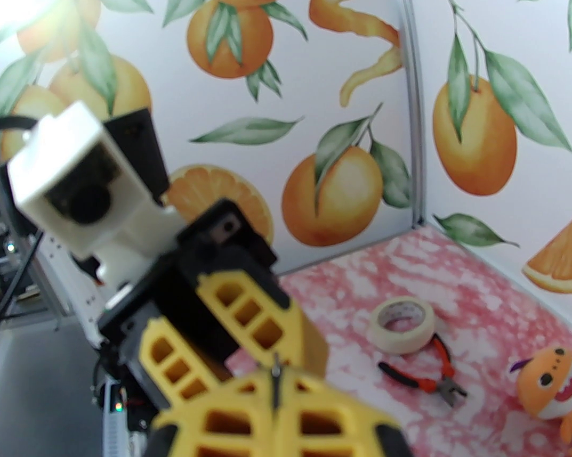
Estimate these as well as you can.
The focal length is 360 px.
How far off is point (89, 451) from whoever took this picture (millimetres)? Digits only.
420
Distance from camera: which is greater, point (398, 32) or point (568, 290)?
point (398, 32)
what is distance of point (50, 19) to the camera
Use millimetres. Digits only.
505
Please determine how far apart point (442, 70) and point (132, 401) are. Use millimetres. Digits only.
933
